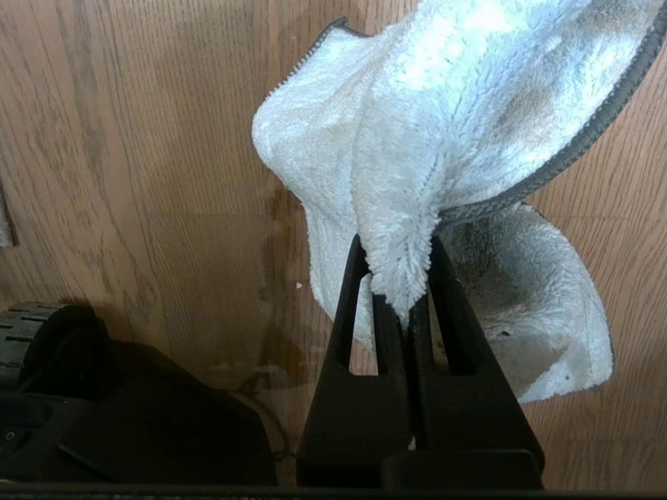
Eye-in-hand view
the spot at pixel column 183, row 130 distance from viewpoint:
44 centimetres
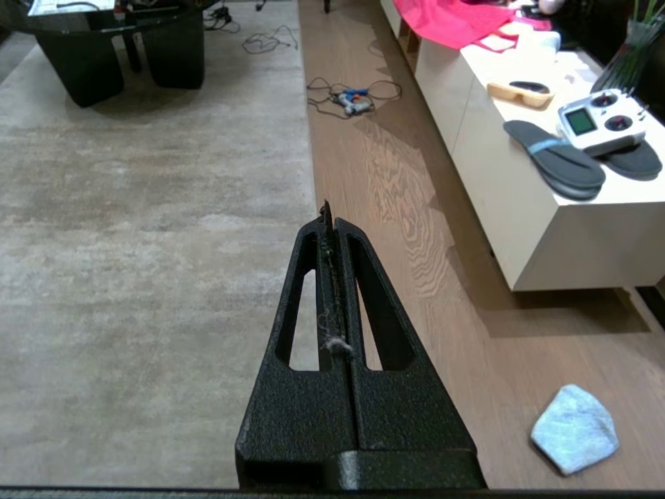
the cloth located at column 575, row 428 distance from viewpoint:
99 centimetres
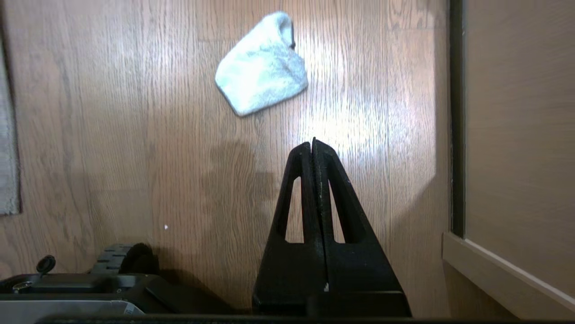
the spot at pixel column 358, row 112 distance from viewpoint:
59 centimetres
